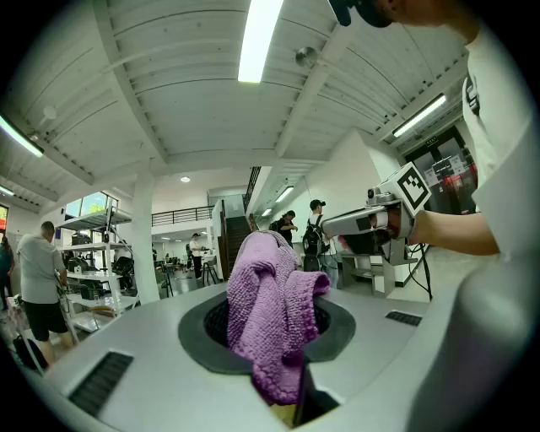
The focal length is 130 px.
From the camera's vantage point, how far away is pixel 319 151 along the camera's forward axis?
2504 millimetres

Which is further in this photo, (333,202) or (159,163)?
(333,202)

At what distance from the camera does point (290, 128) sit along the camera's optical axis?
1.609 m

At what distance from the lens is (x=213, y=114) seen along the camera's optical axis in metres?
1.286

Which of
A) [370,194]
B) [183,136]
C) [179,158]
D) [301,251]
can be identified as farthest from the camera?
[301,251]

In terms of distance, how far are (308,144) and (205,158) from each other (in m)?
1.918

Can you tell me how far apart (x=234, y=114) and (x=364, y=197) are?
2417 mm

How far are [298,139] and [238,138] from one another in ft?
3.481

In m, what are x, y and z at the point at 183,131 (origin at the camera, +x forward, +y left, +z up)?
(1.381, 1.167, 1.192)

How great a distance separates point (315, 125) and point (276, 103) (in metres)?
0.824

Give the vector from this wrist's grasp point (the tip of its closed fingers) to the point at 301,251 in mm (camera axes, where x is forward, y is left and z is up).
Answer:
(3482, -1000, -966)

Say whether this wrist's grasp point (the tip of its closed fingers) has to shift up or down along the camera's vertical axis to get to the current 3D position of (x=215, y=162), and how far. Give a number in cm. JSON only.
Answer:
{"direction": "up", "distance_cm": 94.4}

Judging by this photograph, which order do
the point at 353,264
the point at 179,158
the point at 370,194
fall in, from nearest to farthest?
the point at 370,194
the point at 179,158
the point at 353,264

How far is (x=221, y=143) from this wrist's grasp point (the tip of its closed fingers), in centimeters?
224.1

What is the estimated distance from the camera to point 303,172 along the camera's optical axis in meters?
3.386

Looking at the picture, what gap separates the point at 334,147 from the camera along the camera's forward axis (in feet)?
7.681

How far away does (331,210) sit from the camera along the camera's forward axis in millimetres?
2766

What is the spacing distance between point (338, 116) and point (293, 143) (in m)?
0.927

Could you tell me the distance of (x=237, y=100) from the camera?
3.877 ft

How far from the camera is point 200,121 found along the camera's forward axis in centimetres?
132.0

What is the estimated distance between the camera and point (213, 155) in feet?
6.295

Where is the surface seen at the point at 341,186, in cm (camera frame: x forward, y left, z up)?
(238.4, -153.6, 63.4)

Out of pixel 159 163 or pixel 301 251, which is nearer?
pixel 159 163

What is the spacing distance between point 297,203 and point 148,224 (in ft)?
12.850

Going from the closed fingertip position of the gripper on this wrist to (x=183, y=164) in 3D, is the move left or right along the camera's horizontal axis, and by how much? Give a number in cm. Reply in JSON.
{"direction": "left", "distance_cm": 136.8}

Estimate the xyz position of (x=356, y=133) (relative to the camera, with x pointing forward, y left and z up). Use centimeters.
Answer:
(178.4, -161.9, 150.8)

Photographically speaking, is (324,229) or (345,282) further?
(345,282)
